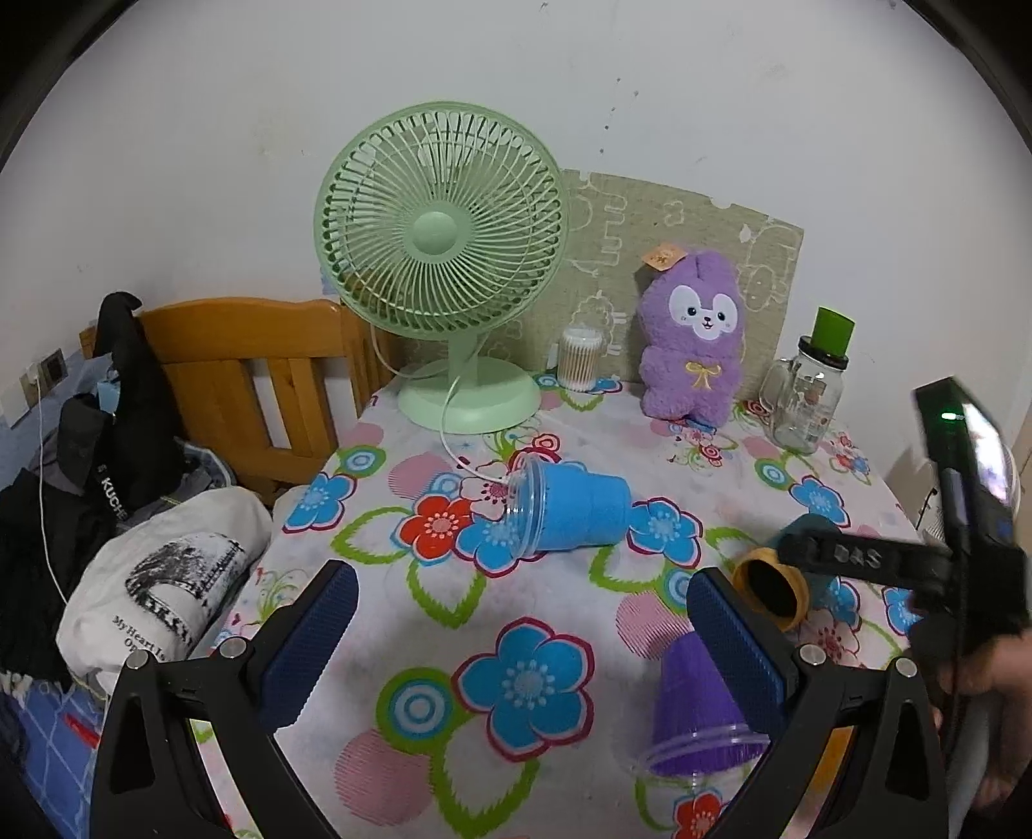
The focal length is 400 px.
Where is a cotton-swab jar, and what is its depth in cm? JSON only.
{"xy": [578, 342], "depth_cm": 48.5}
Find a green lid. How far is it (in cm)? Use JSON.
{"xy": [833, 330], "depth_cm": 34.4}
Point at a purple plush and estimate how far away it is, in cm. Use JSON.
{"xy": [693, 310], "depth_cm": 41.7}
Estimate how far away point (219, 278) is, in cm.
48.6
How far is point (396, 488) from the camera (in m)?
0.35
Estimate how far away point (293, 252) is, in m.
0.47
